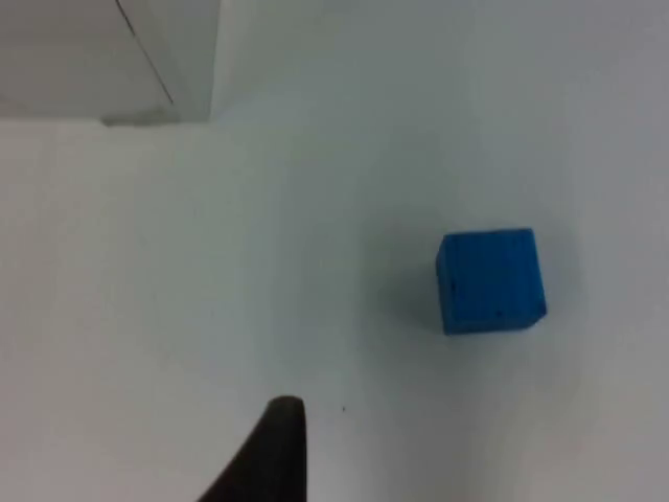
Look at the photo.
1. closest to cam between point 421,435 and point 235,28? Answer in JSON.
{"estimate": "point 421,435"}
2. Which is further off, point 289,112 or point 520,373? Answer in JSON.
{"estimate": "point 289,112"}
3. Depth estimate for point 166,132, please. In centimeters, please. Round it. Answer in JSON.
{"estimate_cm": 43}
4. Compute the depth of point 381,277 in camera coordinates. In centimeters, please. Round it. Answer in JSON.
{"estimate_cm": 40}
